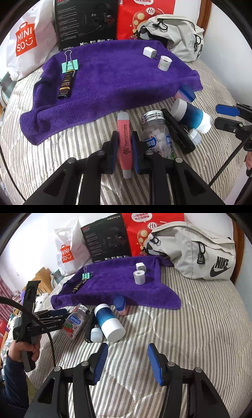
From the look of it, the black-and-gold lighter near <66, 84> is 15.4cm from the camera.
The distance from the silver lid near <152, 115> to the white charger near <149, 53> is 20.2cm.
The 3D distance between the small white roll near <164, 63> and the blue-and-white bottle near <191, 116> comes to 14.4cm.
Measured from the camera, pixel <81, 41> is 25.1cm away.
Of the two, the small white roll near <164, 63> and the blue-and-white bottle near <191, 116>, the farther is the small white roll.
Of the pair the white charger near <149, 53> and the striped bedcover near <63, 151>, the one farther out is the white charger.
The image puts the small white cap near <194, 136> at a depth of 10.9cm.
